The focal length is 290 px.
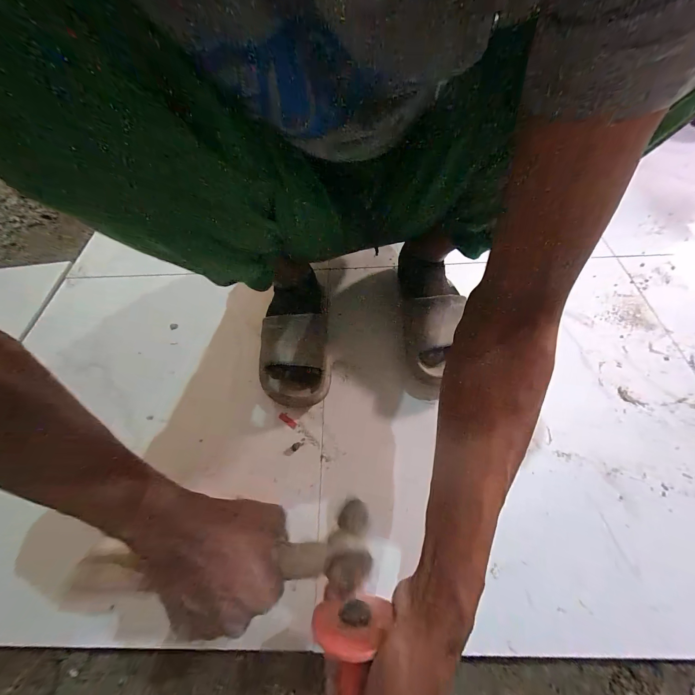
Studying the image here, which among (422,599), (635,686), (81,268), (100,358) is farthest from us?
(81,268)

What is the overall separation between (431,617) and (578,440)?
359 millimetres

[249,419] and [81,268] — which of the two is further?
[81,268]

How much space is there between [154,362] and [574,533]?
28.37 inches

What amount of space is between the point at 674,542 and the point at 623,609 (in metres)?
0.116

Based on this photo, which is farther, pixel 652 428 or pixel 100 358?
pixel 100 358

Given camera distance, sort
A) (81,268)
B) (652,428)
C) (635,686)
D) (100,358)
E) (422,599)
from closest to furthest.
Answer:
(422,599)
(635,686)
(652,428)
(100,358)
(81,268)

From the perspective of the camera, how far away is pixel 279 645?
336mm

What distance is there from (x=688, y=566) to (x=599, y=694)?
0.185m

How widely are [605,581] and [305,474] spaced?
397mm

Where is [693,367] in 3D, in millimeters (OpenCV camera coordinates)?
(585, 34, 499)

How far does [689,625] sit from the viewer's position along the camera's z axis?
13.22 inches

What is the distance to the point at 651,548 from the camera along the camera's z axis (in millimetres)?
376

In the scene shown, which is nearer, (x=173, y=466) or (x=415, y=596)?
(x=415, y=596)

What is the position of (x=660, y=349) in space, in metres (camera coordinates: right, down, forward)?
(0.548, 0.003, 0.516)

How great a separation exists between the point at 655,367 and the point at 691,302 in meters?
0.253

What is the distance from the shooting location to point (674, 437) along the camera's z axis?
0.437 metres

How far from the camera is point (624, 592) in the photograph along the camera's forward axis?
35.4 cm

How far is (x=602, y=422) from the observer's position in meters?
0.458

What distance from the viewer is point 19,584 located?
15.31 inches

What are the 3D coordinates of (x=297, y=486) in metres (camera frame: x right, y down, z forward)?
(-0.072, 0.200, 0.424)

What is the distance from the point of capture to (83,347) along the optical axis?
0.549m

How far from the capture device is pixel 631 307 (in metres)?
0.569
